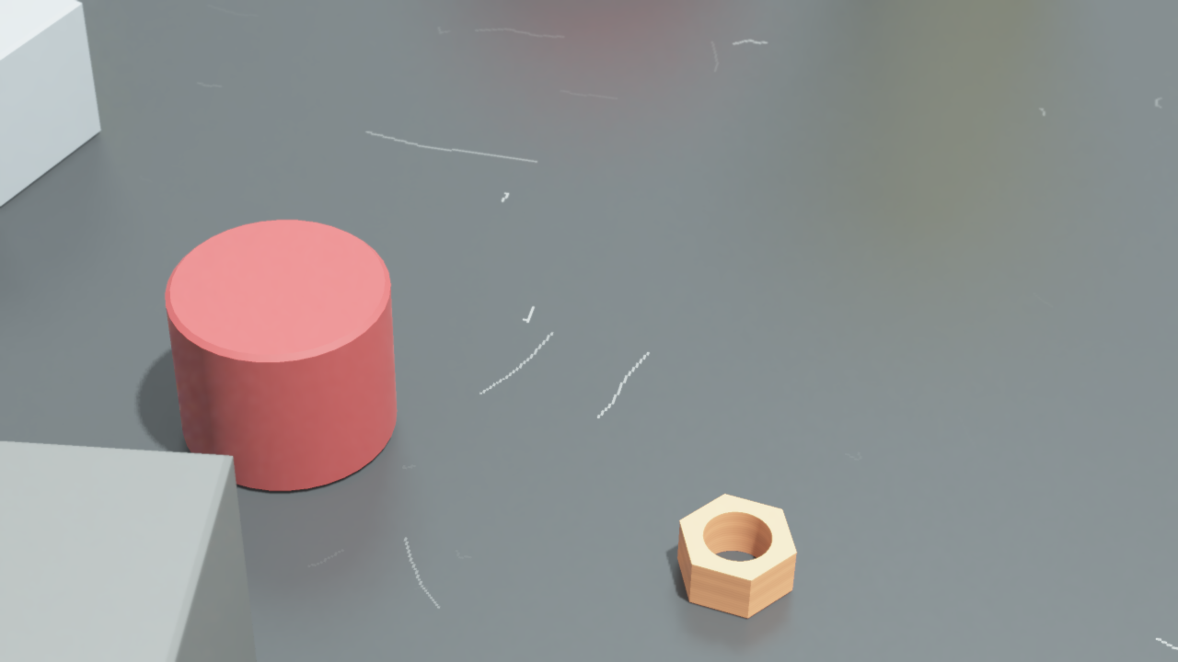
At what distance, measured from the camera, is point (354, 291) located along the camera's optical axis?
1.151ft

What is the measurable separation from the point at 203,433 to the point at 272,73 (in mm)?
116

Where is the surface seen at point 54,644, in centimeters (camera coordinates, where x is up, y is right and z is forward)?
(-3.6, -6.0, 25.4)

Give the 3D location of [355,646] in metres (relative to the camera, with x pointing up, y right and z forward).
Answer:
(-0.047, -0.035, 0.333)

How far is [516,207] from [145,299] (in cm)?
7.0

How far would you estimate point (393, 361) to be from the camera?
0.362 meters

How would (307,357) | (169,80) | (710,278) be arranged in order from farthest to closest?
(169,80) > (710,278) > (307,357)

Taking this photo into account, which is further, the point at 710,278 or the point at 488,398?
the point at 710,278

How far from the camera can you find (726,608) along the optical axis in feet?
1.111

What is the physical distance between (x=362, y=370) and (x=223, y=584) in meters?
0.076

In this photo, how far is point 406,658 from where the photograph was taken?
13.04 inches

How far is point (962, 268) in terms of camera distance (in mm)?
404

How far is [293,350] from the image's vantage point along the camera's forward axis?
340 mm

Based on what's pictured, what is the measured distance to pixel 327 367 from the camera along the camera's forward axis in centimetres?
34.3

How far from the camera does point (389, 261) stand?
0.403 meters

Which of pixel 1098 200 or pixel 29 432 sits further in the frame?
pixel 1098 200

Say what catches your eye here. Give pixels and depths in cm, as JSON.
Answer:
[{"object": "nut", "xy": [740, 534], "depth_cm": 34.7}]
